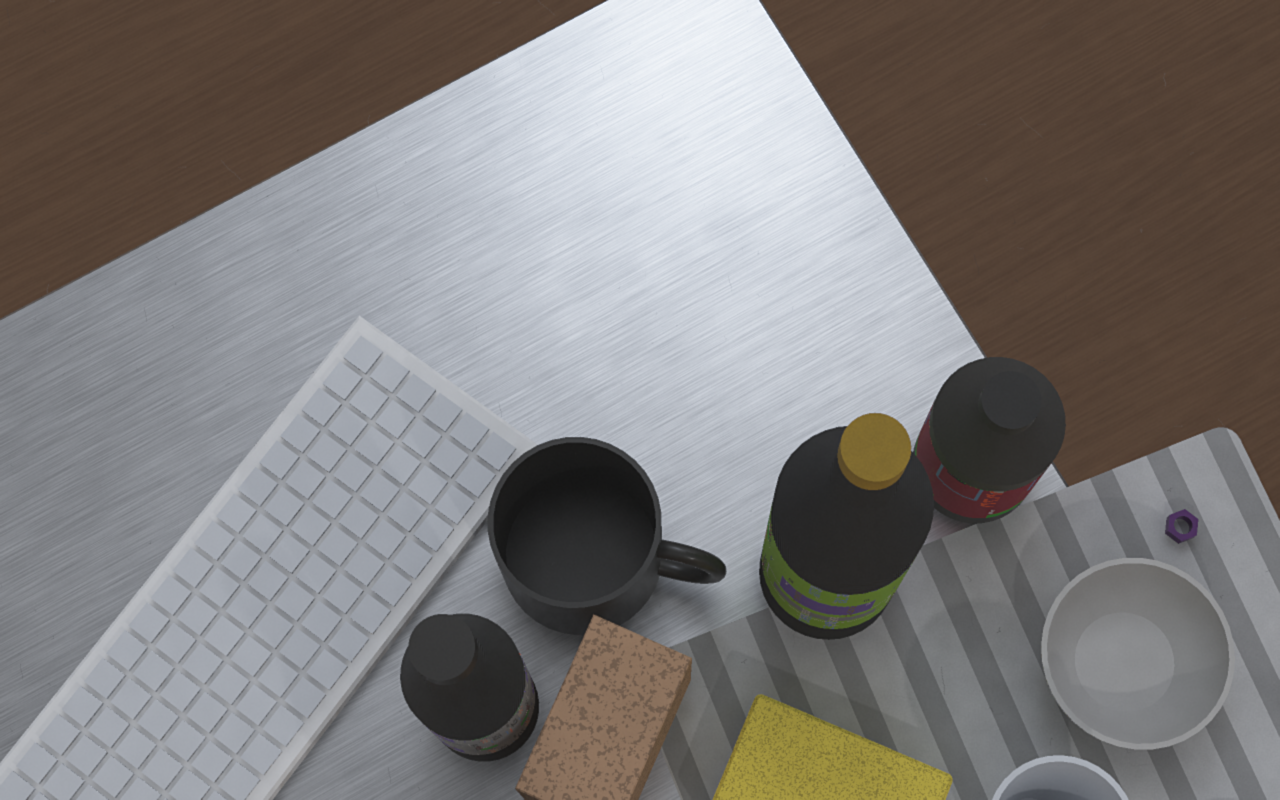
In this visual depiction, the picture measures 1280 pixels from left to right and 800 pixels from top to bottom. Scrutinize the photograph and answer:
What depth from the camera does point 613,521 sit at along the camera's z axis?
1.214 metres

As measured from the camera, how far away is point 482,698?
3.374 feet

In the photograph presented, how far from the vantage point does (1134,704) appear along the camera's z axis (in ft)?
3.883

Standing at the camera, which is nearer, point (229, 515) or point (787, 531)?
point (787, 531)

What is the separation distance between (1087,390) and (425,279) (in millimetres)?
1046

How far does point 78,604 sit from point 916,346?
0.495m

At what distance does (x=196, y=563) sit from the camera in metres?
1.198

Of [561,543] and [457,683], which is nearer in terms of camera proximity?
[457,683]

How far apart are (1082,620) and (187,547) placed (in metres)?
0.497

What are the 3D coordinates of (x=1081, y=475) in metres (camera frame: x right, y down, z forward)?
(0.431, 0.074, 2.113)

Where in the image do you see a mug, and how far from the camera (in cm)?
[585,535], 121.2 cm

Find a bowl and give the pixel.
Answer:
[1137, 653]

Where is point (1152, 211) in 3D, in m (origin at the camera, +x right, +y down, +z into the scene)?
(0.516, -0.190, 2.180)

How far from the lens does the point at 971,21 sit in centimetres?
223.5

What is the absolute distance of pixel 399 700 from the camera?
3.919ft

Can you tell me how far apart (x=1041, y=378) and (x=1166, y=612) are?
163 mm

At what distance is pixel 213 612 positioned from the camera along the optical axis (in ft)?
3.908

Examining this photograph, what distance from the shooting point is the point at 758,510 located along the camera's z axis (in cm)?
121.8

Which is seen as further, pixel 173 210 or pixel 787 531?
pixel 173 210
